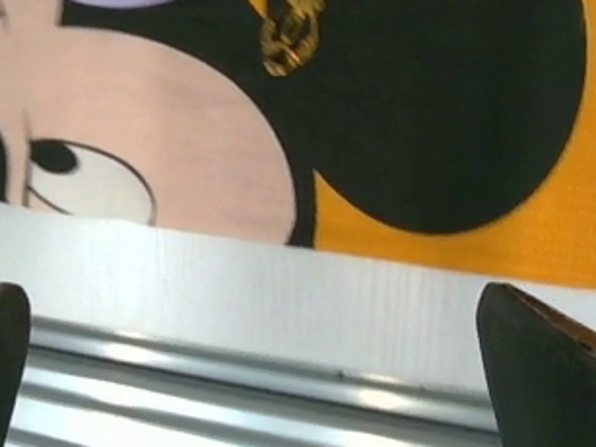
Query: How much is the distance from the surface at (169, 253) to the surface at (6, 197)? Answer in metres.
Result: 0.099
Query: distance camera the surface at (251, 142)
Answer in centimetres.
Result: 35.0
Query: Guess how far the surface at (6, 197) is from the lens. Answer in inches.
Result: 15.7
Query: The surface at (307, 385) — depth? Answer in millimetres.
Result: 368
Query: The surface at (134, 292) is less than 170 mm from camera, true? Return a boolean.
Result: false
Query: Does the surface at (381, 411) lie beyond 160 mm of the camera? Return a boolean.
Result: true
